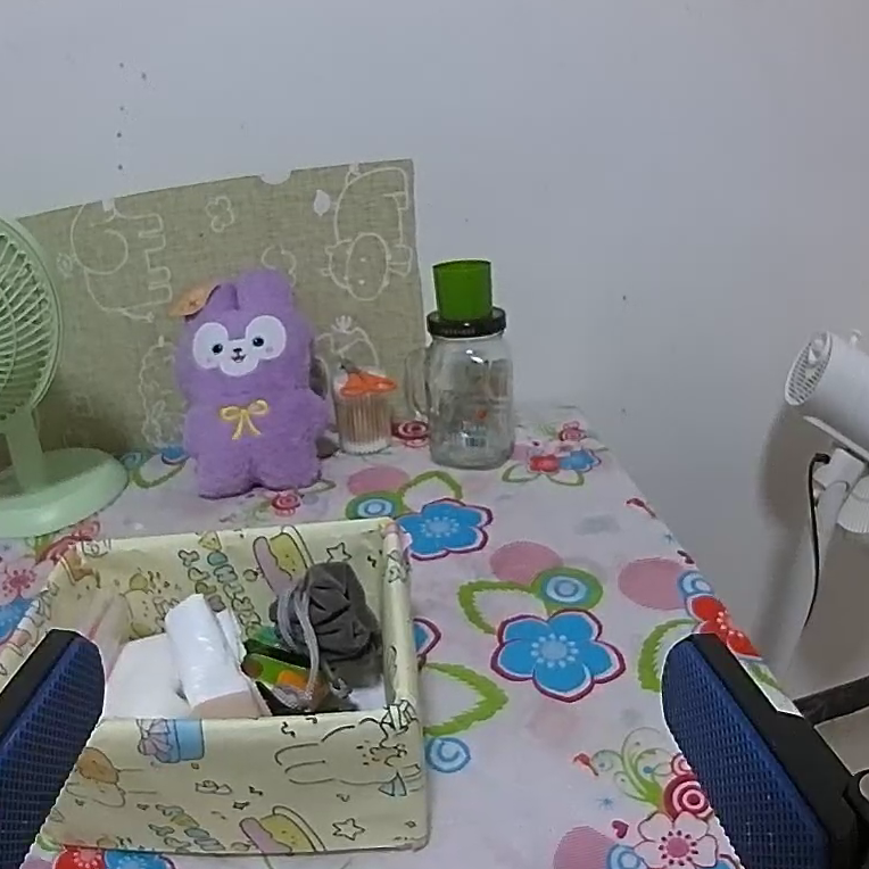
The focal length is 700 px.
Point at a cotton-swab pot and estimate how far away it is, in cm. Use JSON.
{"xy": [365, 414], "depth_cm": 68.3}
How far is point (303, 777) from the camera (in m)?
0.258
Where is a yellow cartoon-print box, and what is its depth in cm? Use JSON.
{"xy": [274, 784], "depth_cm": 26.0}
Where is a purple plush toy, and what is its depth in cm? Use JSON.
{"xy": [254, 391], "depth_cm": 62.9}
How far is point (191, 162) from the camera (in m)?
0.658
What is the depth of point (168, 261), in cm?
69.5
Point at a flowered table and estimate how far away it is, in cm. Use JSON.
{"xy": [502, 858], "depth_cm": 27.7}
